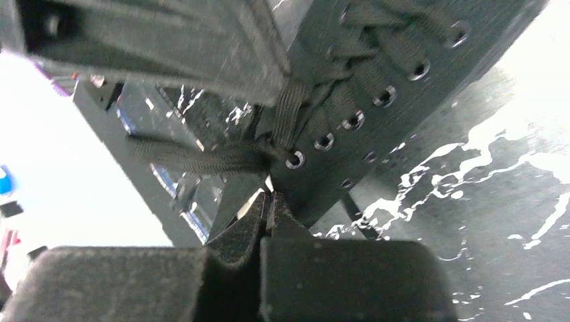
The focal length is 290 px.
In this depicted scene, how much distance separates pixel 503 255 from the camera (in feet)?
0.529

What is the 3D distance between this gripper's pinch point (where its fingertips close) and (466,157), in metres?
0.108

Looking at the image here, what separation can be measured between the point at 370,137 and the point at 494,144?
0.235ft

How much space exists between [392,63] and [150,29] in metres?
0.089

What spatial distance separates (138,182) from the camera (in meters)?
0.325

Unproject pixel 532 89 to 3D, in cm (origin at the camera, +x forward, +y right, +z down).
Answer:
(13.5, 11.6, -3.5)

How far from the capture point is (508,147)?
0.479 feet

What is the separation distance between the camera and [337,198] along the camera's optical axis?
0.522 feet

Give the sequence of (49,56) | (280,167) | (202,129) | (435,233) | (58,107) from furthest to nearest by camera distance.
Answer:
(58,107) → (202,129) → (435,233) → (280,167) → (49,56)

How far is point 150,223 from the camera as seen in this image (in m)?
0.337

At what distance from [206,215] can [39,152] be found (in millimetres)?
345

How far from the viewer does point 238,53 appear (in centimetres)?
9.5

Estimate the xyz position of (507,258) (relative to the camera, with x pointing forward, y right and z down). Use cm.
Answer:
(16.1, 12.4, 5.3)

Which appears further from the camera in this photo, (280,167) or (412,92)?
(280,167)

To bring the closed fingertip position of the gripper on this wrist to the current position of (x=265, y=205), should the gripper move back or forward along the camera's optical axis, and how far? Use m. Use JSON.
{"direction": "back", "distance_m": 0.028}

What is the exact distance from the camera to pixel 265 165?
14.4 centimetres

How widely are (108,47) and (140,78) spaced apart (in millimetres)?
12

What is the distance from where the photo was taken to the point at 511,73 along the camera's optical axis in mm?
137

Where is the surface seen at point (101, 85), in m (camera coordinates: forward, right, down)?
(0.302, -0.192, -0.082)

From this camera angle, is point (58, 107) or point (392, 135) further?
point (58, 107)

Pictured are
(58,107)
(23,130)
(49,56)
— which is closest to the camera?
(49,56)

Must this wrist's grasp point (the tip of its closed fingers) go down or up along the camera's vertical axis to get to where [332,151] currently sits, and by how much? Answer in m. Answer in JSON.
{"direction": "up", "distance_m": 0.023}

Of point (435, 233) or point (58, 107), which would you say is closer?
point (435, 233)

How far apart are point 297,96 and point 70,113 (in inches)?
14.13

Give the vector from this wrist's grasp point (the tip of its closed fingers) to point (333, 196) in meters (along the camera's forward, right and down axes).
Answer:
(0.007, 0.033, 0.000)

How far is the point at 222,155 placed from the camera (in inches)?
5.14

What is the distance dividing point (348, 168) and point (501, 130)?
81 mm
